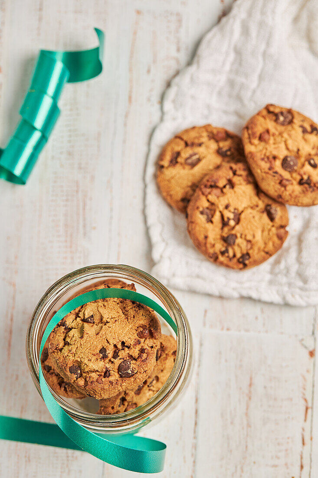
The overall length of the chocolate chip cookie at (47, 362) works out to 7.3 centimeters.
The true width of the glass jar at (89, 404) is 9.8 centimeters.
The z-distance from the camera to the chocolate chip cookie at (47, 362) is 36.3 centimeters.
